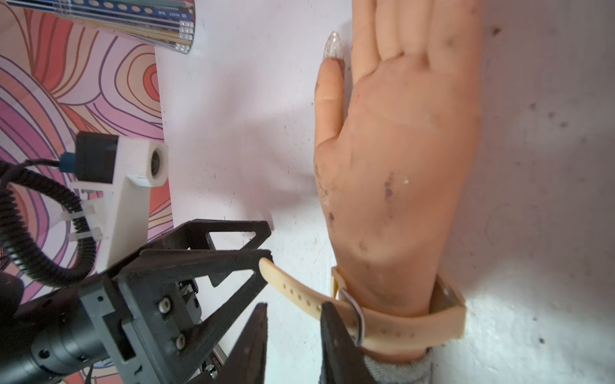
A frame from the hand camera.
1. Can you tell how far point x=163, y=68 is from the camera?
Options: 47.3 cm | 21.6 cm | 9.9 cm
47.3 cm
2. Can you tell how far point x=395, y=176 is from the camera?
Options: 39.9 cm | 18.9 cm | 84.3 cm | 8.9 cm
8.9 cm
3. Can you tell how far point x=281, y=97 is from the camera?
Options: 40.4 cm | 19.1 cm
19.1 cm
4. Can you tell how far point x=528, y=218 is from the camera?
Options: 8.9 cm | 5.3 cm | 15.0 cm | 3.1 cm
8.9 cm
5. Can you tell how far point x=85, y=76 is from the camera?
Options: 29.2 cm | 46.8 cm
46.8 cm
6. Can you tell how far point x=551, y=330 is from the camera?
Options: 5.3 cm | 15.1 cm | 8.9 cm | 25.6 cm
8.9 cm
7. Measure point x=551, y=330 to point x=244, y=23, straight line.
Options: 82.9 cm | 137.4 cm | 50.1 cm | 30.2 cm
30.2 cm
